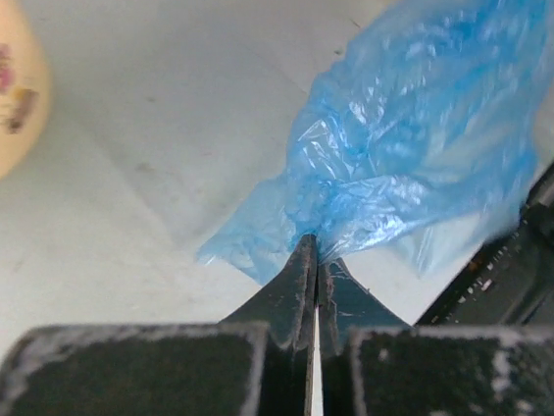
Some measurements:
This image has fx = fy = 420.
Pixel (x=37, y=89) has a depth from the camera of 36.0 cm.
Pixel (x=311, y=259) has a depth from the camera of 12.0 cm.
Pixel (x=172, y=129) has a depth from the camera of 40.9 cm.
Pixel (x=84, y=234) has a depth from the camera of 37.1 cm.
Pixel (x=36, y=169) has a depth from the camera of 38.5 cm.
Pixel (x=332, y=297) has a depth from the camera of 9.3 cm.
